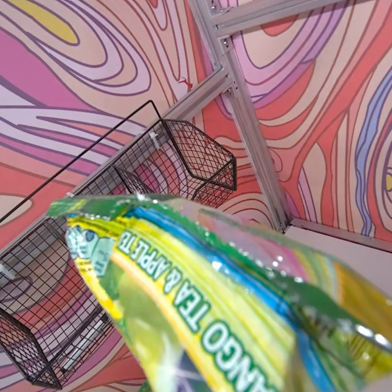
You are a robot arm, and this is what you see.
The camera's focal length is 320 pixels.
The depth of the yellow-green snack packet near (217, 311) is 3 inches.
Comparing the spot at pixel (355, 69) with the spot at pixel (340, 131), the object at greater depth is the spot at pixel (340, 131).
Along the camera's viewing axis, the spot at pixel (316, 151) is 25 inches out.
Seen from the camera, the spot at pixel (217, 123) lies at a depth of 27 inches.
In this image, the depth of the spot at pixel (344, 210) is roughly 27 inches.
